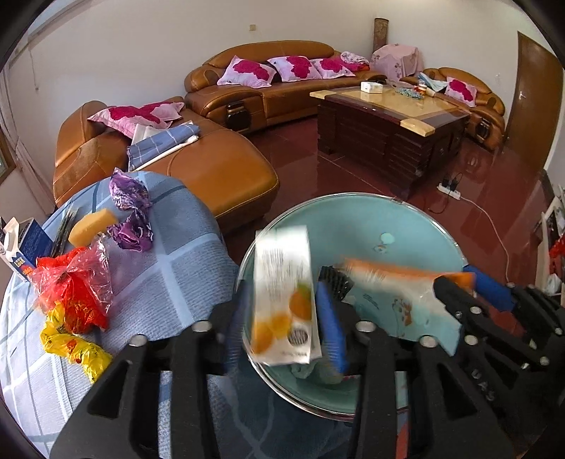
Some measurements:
**Does the blue cloth at pixel (184, 254) appear closer to the camera than the surface at (297, 338) in this picture? Write 1 for yes and 0 for no.**
0

**Q: distance between the blue cloth at pixel (184, 254) and the surface at (98, 186), in metres?**
0.31

**Is the surface at (352, 139) set back farther from the camera than the surface at (289, 143)? Write 1 for yes and 0 for no.**
0

